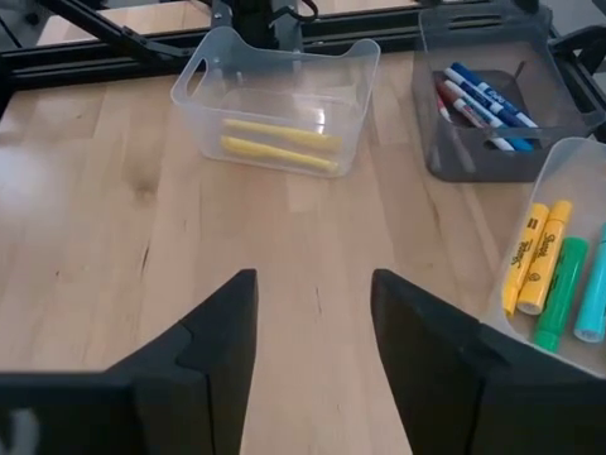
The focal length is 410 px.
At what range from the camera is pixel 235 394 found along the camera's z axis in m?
0.09

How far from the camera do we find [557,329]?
1.087ft

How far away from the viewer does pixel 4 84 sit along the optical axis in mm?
531

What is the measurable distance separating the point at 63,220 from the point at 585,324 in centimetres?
48.6

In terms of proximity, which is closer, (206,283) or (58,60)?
(206,283)

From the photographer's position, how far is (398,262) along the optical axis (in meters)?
0.39

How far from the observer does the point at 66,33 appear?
0.61m

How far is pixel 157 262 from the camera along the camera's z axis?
39.0cm

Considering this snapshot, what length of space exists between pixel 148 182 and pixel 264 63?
0.21 meters

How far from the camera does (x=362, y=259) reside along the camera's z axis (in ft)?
1.27

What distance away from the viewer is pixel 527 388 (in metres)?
0.05

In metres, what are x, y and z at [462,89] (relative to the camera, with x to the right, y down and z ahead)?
(0.188, -0.164, 0.499)

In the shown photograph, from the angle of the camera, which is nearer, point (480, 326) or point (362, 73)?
point (480, 326)

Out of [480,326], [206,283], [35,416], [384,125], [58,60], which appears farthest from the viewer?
[58,60]

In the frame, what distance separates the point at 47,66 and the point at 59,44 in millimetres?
37

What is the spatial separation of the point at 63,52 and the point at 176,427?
2.150ft

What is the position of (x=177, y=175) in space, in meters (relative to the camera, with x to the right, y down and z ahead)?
(-0.140, -0.059, 0.450)
